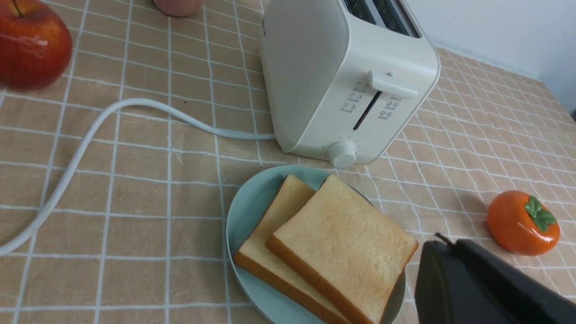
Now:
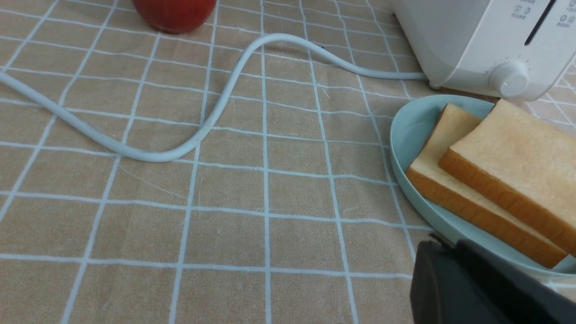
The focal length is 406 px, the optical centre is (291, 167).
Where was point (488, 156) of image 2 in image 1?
[303, 242]
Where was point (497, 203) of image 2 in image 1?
[306, 282]
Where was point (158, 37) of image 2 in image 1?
[3, 95]
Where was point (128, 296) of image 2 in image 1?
out of view
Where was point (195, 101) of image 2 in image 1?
[36, 179]
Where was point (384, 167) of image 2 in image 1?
[221, 242]
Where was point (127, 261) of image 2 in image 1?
out of view
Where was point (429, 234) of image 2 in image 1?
[249, 310]
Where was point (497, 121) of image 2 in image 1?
[321, 201]
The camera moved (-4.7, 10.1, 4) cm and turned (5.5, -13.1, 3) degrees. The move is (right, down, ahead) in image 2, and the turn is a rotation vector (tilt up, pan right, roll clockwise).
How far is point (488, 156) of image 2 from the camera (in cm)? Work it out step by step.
Match in image 1: (303, 242)
Lens distortion: small
Without the rotation = (303, 242) rotated by (-5.5, 13.1, -3) degrees = (405, 283)
Parallax in y = 283 − 156 = 127 px
Pixels from centre = 283 − 167 = 116 px
Depth = (focal length × move down − pixels from centre × move ahead) ÷ parallax = (406 × 10.1 − 116 × 4) ÷ 127 = (4100.6 − 464) ÷ 127 = 3636.6 ÷ 127 = 28.6 cm
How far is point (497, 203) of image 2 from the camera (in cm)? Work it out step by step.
Match in image 1: (306, 282)
Lens distortion: small
Without the rotation = (306, 282) rotated by (-5.5, 13.1, -3) degrees = (411, 327)
Parallax in y = 327 − 203 = 124 px
Pixels from centre = 327 − 167 = 160 px
Depth = (focal length × move down − pixels from centre × move ahead) ÷ parallax = (406 × 10.1 − 160 × 4) ÷ 124 = (4100.6 − 640) ÷ 124 = 3460.6 ÷ 124 = 27.9 cm
